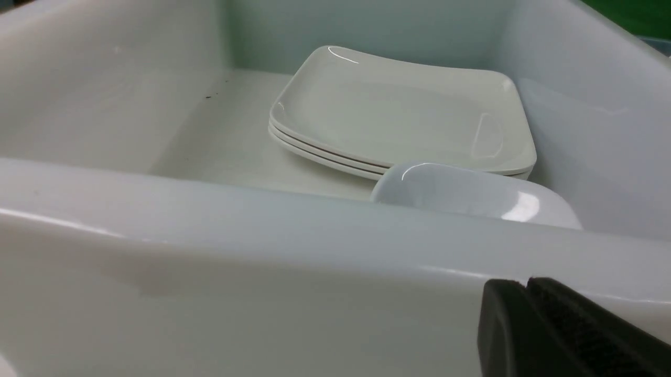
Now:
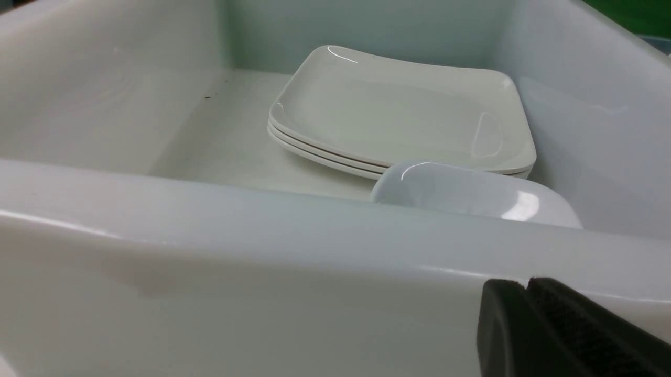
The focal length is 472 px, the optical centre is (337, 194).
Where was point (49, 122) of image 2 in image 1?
[50, 122]
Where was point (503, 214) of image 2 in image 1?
[503, 215]
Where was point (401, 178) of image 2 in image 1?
[402, 178]
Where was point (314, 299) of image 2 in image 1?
[316, 299]
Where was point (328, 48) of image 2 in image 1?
[329, 48]
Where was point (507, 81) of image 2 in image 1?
[508, 83]
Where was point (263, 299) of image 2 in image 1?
[265, 299]
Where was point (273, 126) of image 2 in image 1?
[274, 127]
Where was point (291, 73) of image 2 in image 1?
[292, 73]
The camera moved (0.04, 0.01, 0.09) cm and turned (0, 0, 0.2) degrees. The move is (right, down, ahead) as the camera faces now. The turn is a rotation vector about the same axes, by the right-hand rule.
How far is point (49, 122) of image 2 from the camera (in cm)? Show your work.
In image 1: (50, 122)
Lens distortion: small
Without the rotation = (50, 122) rotated by (0, 0, -0.2) degrees = (50, 123)
Shift in x = 50 − 49 = 1 px, too small to triangulate
Depth ≈ 28.0 cm
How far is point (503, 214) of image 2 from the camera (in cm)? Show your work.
In image 1: (503, 215)
Lens distortion: small
Without the rotation = (503, 215) rotated by (0, 0, -0.2) degrees = (503, 214)
Shift in x = 503 − 503 = 0 px, too small to triangulate
Depth ≈ 31.3 cm
